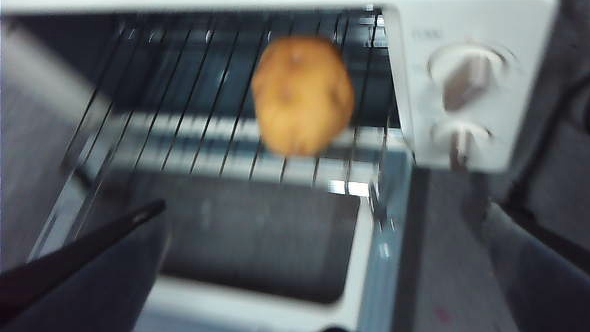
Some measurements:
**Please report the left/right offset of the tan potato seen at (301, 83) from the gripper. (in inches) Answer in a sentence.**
The lateral offset of the tan potato seen at (301, 83) from the gripper fingertips is 0.6 inches left.

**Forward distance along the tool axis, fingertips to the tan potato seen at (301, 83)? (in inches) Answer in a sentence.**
For the fingertips to be even with the tan potato seen at (301, 83), the arm must advance 5.5 inches.

